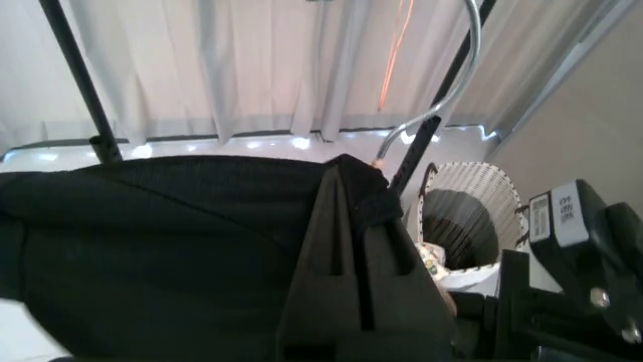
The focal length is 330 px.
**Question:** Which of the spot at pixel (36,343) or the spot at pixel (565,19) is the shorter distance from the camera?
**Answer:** the spot at pixel (36,343)

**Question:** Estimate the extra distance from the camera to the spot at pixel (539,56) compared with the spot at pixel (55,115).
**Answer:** 1.0 feet

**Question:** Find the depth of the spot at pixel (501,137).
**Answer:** 6.5 feet

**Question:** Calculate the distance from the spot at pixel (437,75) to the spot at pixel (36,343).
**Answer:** 6.2 feet

